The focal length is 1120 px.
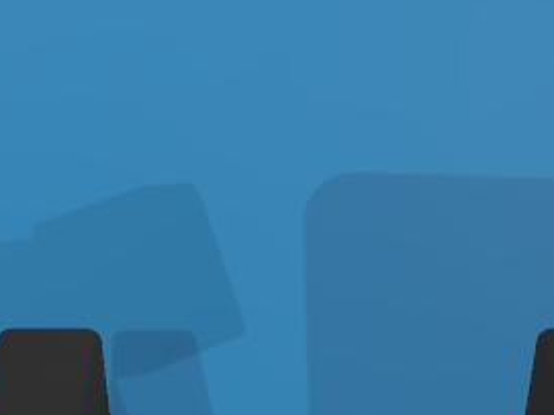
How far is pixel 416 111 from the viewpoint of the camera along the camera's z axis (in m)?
0.13

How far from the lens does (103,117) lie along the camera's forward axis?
0.403 feet

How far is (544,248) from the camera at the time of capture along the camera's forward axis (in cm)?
14.0

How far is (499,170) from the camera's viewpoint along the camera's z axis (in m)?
0.14

